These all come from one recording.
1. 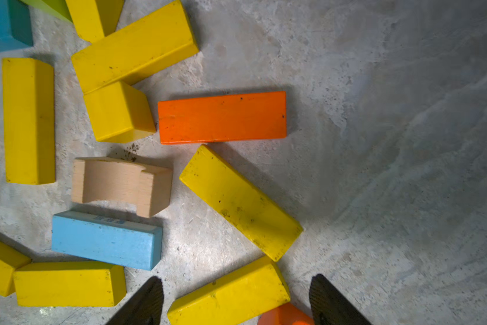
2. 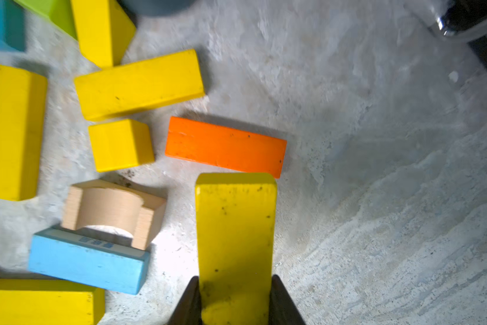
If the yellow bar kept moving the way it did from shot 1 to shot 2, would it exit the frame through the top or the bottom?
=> the top
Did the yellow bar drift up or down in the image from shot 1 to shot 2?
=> up
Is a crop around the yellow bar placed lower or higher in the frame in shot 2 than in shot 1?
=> higher
